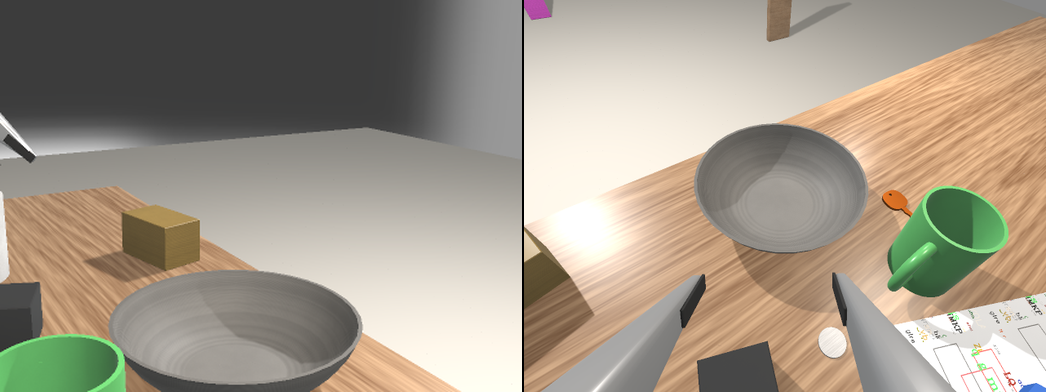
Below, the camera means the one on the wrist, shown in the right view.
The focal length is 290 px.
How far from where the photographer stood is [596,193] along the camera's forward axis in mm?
1263

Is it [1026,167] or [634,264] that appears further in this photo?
[1026,167]

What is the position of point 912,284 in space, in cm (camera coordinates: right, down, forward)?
(12.2, 8.5, 28.1)

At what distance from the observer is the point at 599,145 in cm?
145.1

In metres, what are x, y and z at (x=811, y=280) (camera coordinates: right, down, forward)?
(0.027, 0.083, 0.290)

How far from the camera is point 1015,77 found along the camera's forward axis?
60.4 centimetres

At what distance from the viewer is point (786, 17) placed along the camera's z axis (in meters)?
2.287

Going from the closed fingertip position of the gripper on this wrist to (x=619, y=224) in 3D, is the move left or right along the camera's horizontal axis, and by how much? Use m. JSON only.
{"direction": "left", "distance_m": 0.171}

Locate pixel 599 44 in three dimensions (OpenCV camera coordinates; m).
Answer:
(-1.342, -1.100, 2.125)

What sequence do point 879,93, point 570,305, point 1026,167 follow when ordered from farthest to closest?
point 879,93, point 1026,167, point 570,305

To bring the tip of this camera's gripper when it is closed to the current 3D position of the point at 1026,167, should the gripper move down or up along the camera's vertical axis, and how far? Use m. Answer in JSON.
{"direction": "up", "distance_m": 0.078}

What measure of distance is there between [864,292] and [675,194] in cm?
23.5

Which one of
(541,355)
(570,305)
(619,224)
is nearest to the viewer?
(541,355)

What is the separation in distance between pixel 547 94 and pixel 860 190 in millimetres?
2081

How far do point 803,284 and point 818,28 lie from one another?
2.778 metres

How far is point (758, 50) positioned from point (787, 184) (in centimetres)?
217.5

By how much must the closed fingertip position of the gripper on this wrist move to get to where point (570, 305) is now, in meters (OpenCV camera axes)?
(-0.182, 0.060, 0.133)

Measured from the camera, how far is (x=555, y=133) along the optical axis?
1482 millimetres

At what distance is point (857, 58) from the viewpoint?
7.417 ft

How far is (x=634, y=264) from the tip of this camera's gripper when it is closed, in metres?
0.216

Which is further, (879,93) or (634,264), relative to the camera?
(879,93)

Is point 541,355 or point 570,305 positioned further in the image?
point 570,305

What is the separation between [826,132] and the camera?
17.46 inches

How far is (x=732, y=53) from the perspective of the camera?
2.170 metres

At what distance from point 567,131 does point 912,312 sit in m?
1.797

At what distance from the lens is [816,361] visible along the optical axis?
245 millimetres

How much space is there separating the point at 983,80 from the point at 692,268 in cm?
63.9
